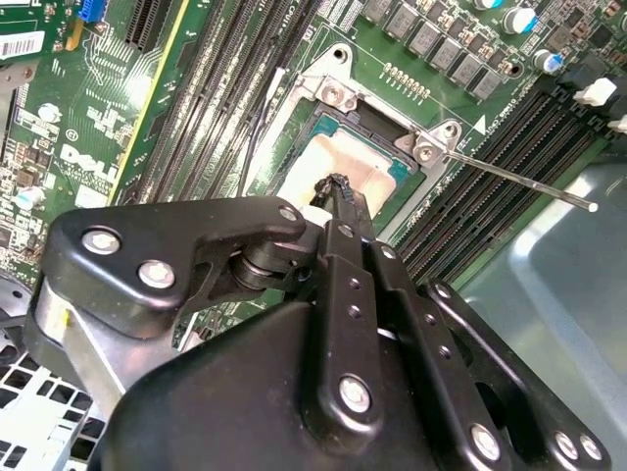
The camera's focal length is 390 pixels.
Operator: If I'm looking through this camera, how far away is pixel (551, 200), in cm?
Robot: Maybe 18.2 cm.
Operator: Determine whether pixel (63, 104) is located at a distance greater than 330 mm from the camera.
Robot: no
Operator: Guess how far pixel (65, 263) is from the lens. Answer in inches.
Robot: 2.6 in.
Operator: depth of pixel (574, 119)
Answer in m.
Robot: Its depth is about 0.158 m.
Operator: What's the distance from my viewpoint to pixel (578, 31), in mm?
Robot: Estimated at 145 mm.
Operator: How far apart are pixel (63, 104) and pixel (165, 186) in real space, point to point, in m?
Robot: Roughly 0.053 m in a straight line.
